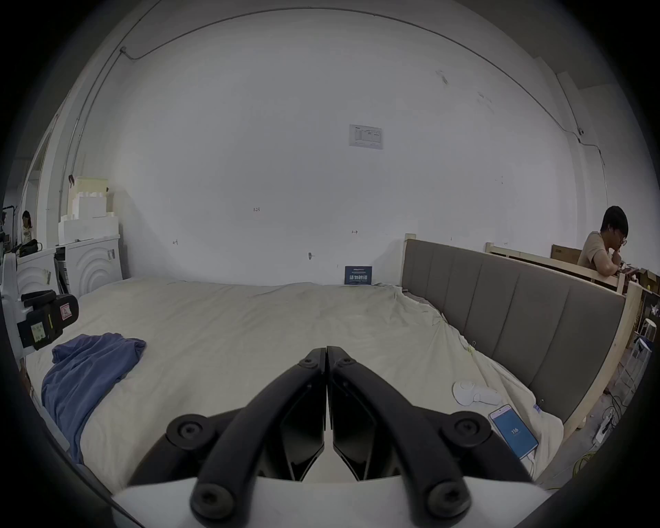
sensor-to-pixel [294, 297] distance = 95.5 cm
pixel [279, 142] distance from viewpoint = 104.2 cm
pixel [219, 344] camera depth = 51.0 cm
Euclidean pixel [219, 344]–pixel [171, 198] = 118.3 cm
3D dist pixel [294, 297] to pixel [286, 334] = 35.1 cm
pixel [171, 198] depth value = 103.2 cm
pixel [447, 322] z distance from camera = 62.3 cm
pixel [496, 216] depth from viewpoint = 125.7 cm
